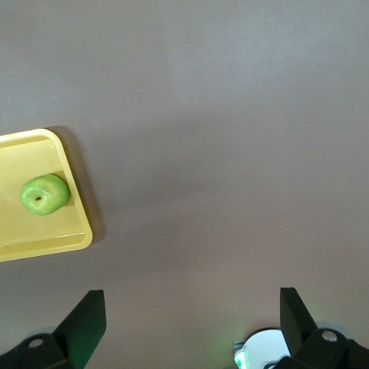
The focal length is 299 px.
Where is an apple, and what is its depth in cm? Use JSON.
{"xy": [44, 194], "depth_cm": 56.6}
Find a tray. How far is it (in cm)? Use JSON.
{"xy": [3, 161], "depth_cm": 61.5}
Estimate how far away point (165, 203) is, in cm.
63.9
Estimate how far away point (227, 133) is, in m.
0.588
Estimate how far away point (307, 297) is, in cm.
71.1
